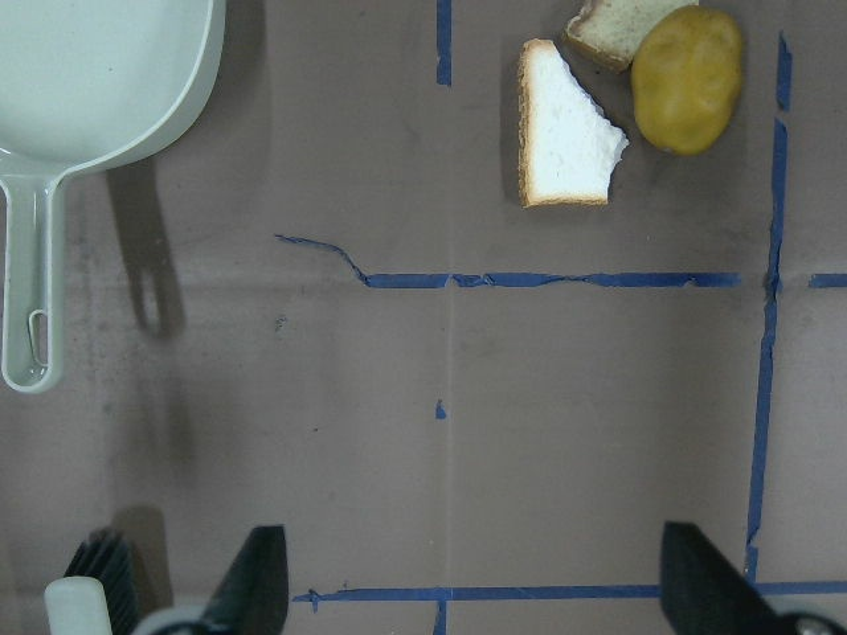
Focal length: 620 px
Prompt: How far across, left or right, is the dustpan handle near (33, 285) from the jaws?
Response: Just about 24.3 cm left.

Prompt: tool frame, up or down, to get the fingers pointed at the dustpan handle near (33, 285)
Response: The gripper should go up.

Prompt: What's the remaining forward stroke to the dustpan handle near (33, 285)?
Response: Still 20.6 cm.

